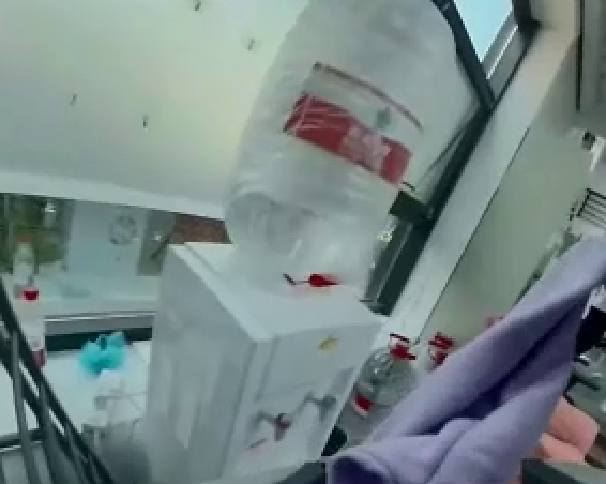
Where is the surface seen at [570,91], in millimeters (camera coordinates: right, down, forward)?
(1879, -1285, 1852)

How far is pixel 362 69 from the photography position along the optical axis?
399mm

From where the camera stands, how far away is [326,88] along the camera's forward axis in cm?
40.9

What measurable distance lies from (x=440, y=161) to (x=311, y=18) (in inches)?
59.23

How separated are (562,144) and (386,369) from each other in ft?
5.106

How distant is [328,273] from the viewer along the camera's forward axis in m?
0.504

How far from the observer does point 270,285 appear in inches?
19.76

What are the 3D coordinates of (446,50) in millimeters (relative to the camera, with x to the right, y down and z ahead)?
(187, -294, 427)

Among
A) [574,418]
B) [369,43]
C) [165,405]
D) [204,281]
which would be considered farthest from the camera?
[574,418]

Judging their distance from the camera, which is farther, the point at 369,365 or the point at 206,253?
the point at 369,365

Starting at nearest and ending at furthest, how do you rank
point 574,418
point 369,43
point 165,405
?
point 369,43 → point 165,405 → point 574,418

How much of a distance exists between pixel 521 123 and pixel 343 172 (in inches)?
69.19

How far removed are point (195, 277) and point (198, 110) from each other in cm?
59.7

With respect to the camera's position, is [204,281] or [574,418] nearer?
[204,281]

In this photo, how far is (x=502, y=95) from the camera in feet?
5.534

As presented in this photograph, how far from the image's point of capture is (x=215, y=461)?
448 millimetres

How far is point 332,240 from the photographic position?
0.476m

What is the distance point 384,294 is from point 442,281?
0.406m

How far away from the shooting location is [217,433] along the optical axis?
441mm

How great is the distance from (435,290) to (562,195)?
3.018ft

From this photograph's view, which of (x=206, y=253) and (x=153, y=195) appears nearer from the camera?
(x=206, y=253)

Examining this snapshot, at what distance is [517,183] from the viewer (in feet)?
5.124

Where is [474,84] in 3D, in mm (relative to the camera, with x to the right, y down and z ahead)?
(847, -899, 1547)
